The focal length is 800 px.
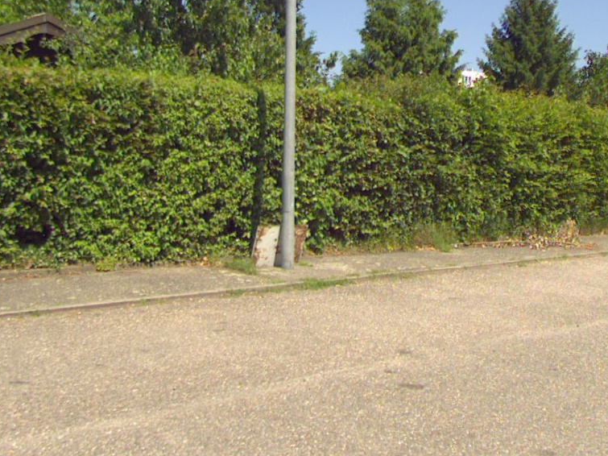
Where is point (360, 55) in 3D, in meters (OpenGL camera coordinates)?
(2.72, 8.09, -38.46)

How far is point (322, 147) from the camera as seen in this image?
10.8m

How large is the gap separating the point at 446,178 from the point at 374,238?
167cm

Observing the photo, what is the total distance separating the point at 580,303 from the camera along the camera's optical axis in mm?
8355

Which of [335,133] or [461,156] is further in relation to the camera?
[461,156]

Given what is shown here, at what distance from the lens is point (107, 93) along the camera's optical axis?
8.80m

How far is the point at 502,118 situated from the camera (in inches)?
519

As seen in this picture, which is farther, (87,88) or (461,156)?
(461,156)

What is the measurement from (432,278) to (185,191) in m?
3.07

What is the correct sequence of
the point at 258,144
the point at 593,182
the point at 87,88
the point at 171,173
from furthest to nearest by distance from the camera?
the point at 593,182 > the point at 258,144 > the point at 171,173 > the point at 87,88

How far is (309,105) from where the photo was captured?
10577 mm

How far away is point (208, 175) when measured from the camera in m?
9.61

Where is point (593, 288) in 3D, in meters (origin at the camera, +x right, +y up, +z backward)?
(3.33, -0.66, -9.34)

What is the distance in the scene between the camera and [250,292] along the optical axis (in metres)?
8.13

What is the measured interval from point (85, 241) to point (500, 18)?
48.5 m

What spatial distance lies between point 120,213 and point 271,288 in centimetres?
202

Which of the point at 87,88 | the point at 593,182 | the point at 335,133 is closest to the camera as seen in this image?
the point at 87,88

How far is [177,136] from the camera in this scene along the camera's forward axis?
30.3 ft

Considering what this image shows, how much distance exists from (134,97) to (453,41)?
31.8 m

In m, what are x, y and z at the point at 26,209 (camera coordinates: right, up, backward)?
(-2.90, 0.19, -8.33)

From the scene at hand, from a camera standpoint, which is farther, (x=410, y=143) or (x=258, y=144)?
(x=410, y=143)

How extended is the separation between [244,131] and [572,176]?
7.43 m

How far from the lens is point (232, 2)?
42.2ft
